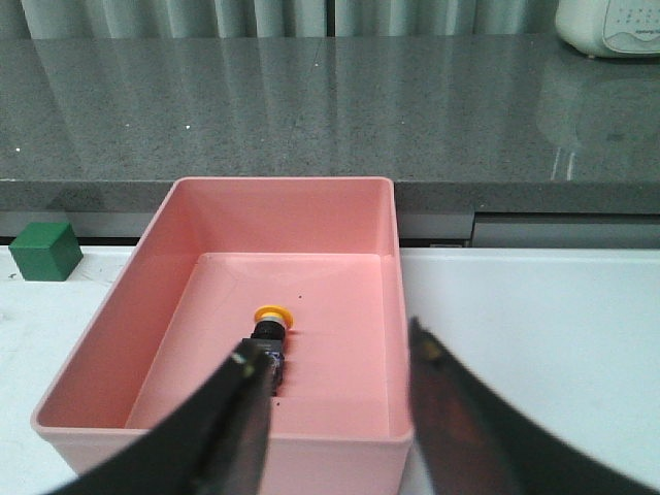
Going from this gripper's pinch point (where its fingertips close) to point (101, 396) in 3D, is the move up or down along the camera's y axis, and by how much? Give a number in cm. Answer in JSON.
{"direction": "down", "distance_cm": 9.0}

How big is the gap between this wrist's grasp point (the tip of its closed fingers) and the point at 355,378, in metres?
0.353

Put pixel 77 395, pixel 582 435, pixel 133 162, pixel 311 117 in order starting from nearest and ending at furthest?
pixel 77 395
pixel 582 435
pixel 133 162
pixel 311 117

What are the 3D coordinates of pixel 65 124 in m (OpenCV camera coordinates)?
(-0.368, -0.157, 0.721)

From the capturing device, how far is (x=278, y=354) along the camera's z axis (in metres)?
0.441

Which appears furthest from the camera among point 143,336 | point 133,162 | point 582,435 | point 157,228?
point 133,162

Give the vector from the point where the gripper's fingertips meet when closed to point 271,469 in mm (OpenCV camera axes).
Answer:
(-38, 118, 210)

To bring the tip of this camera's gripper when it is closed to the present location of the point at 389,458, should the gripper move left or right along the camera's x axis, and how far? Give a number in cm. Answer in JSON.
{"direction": "right", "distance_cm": 3.5}

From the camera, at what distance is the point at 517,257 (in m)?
0.596

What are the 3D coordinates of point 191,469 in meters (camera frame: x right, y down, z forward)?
(-0.018, 0.031, 0.067)

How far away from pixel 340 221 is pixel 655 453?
13.83 inches

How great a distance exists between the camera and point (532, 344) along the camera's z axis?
48.6 centimetres

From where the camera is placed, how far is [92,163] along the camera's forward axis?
2.027 ft

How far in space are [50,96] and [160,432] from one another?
0.882 m

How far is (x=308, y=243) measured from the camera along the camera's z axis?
0.597 metres

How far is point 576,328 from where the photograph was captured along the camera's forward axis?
0.502 m

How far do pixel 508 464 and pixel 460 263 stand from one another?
0.539 meters

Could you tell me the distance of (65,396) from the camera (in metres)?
0.345

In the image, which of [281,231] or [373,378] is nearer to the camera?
[373,378]

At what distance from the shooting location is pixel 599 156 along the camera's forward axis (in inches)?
23.59

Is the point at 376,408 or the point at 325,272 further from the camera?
the point at 325,272

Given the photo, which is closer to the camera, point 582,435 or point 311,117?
point 582,435

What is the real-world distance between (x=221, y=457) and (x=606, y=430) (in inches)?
16.92

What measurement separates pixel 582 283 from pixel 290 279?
0.318 metres

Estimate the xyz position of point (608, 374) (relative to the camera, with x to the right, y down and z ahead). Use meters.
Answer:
(0.250, 0.124, 0.455)

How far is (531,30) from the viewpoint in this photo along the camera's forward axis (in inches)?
42.16

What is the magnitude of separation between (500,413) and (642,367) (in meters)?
0.467
